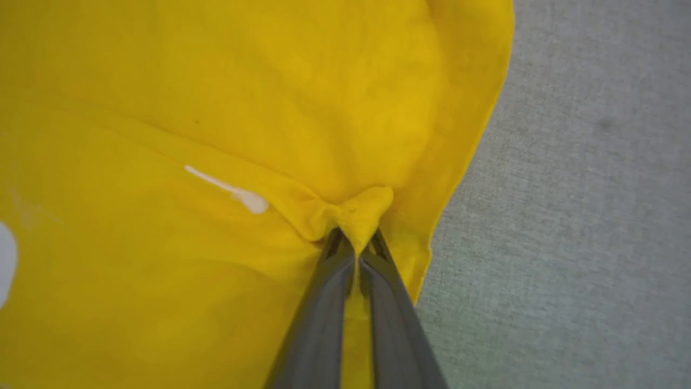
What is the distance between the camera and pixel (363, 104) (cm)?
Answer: 9.5 cm
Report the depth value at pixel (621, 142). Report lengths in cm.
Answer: 10.2 cm
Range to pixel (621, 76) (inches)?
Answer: 4.1 in
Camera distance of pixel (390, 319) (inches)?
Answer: 2.5 in
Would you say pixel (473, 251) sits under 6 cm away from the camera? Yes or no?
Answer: no
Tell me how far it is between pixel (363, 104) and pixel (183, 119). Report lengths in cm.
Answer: 6.7 cm
